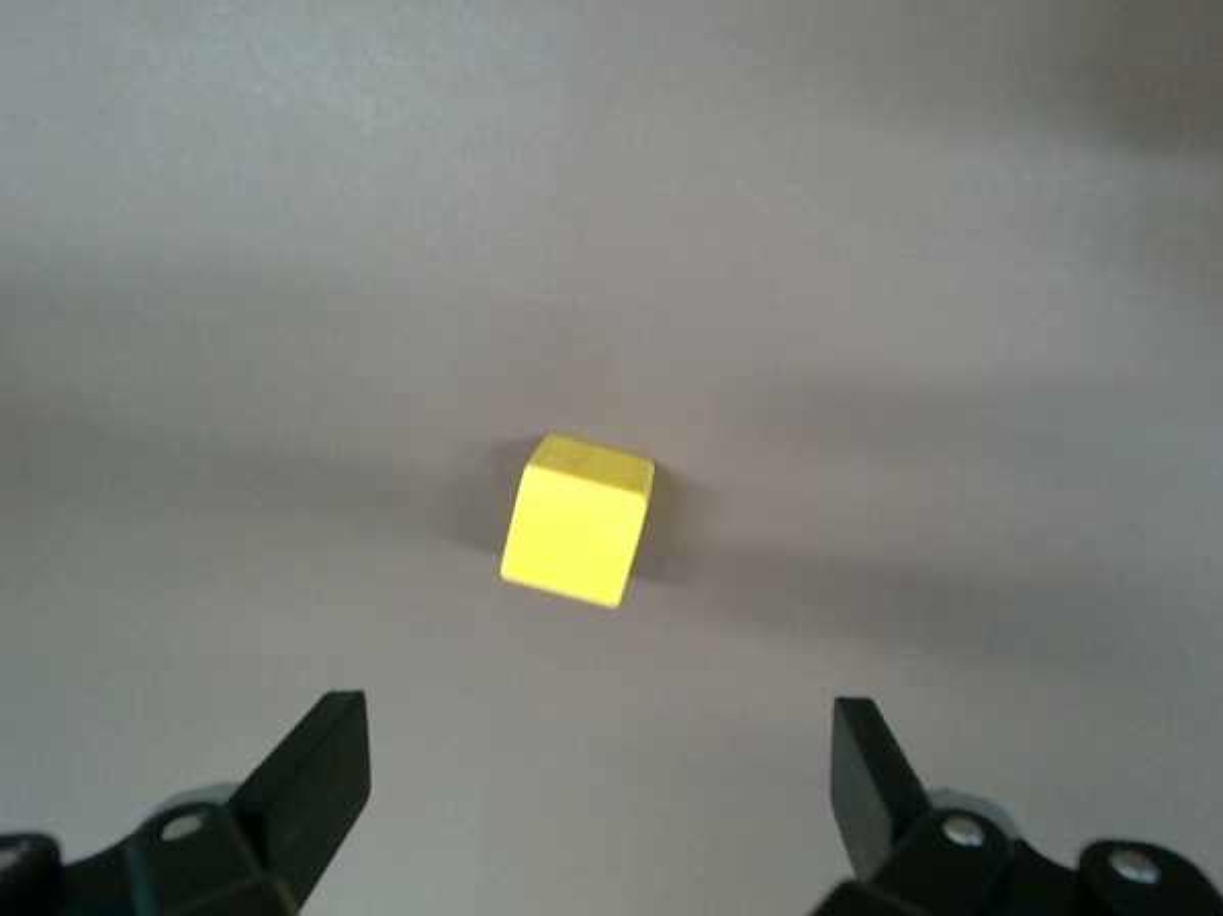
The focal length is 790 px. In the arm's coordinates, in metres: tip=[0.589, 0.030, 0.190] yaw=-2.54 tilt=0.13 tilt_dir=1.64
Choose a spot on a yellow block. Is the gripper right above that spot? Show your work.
Yellow block: pixel (583, 495)
Going straight down, the gripper lands at: (653, 490)
Error right in the image ≈ -0.027 m
Error up in the image ≈ 0.001 m
Image right, in the arm's axes = (cos(yaw), sin(yaw)) = (cos(-2.54), sin(-2.54)) = (-0.824, -0.566)
Image up, in the arm's axes = (-sin(yaw), cos(yaw)) = (0.566, -0.824)
Move = error right * image right + error up * image up = -0.027 * (-0.824, -0.566) + 0.001 * (0.566, -0.824) = (0.023, 0.014) m
Target = tip + move = (0.589, 0.030) + (0.023, 0.014) = (0.612, 0.044) m
Distance to move = sqrt(0.023^2 + 0.014^2) = 0.027 m
Lined up (within 0.02 m)? 0.027 >= 0.02, so no
